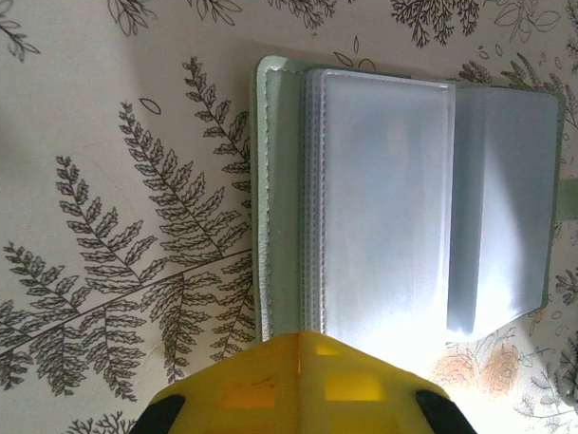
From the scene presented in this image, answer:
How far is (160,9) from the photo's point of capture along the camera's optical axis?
3.38 inches

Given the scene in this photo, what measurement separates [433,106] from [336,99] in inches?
1.53

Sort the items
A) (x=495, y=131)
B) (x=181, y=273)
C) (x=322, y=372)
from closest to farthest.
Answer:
(x=322, y=372), (x=181, y=273), (x=495, y=131)

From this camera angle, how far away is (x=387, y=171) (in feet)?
0.36

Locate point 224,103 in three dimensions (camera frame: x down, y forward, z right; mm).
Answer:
(-29, 96, -17)

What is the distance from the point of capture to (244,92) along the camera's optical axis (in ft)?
0.32

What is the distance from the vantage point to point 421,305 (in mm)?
126

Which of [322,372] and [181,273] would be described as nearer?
[322,372]

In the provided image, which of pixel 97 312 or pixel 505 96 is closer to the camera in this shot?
pixel 97 312

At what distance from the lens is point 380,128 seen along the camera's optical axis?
0.10 metres

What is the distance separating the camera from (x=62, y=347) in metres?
0.09

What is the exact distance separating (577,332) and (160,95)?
0.26 m

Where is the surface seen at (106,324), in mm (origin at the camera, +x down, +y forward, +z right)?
(26, 89, -44)

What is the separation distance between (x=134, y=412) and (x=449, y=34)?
0.16 meters

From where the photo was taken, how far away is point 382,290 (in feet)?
0.38

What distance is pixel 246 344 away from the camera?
4.26 inches

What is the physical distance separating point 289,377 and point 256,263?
3.6 cm

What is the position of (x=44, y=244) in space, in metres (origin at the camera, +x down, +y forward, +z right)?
(0.006, 0.080, -0.053)

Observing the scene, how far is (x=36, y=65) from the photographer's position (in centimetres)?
7.6

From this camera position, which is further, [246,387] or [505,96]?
[505,96]

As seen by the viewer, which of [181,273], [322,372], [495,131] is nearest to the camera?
[322,372]

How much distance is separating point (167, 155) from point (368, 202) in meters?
0.06

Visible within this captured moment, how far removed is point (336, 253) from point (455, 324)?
70mm
